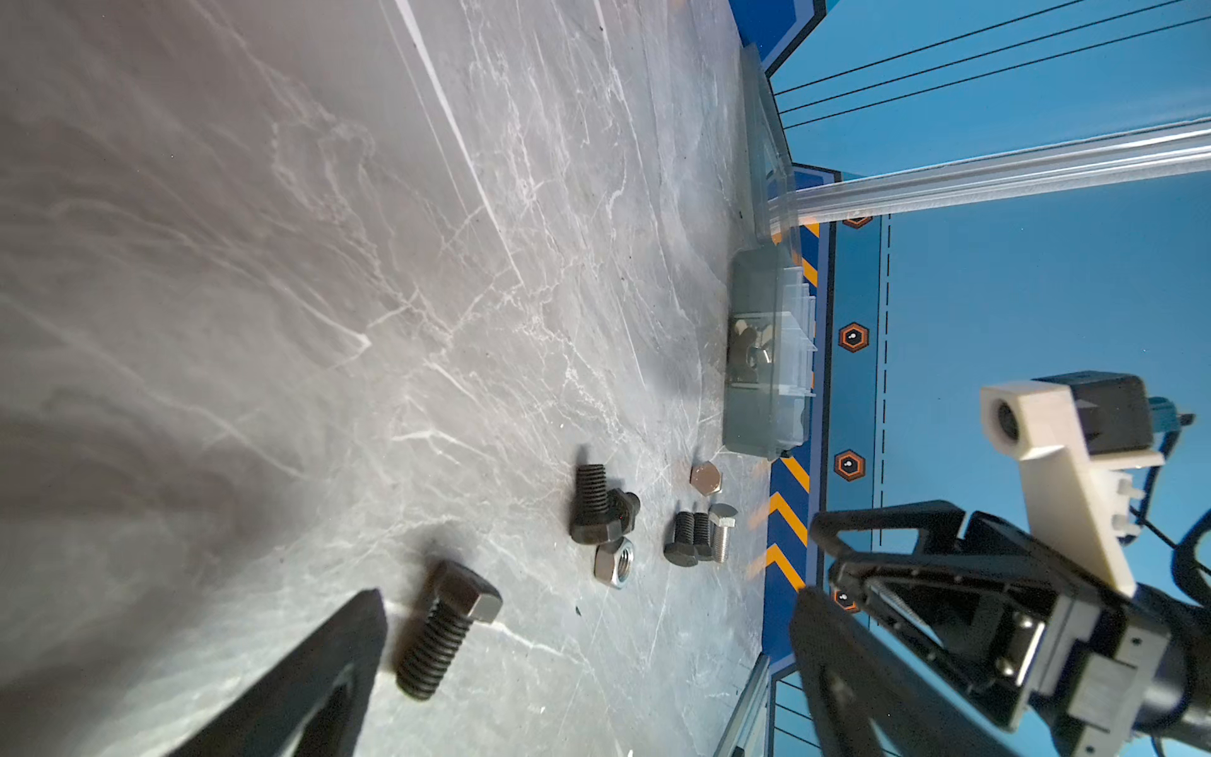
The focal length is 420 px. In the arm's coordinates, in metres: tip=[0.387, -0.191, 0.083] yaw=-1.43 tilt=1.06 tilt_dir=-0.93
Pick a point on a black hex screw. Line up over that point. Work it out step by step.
Black hex screw: pixel (599, 518)
Spot straight below the gripper: (395, 543)
Error right in the picture ≈ 0.096 m
Error up in the picture ≈ -0.020 m (measured in the arm's xy plane; from this camera angle, the point appears above the landing spot)
Picture right, in the arm's axes = (cos(yaw), sin(yaw)) = (cos(-1.43), sin(-1.43)) = (0.140, -0.990)
Picture up, in the arm's axes = (-sin(yaw), cos(yaw)) = (0.990, 0.140)
Move = error right * picture right + error up * picture up = 0.096 * (0.140, -0.990) + (-0.020) * (0.990, 0.140) = (-0.006, -0.098) m
Goal = tip + move = (0.387, -0.191) + (-0.006, -0.098) = (0.381, -0.289) m
Length of the move = sqrt((-0.006)^2 + (-0.098)^2) = 0.098 m
Lined up already (within 0.02 m)? 0.098 >= 0.02, so no
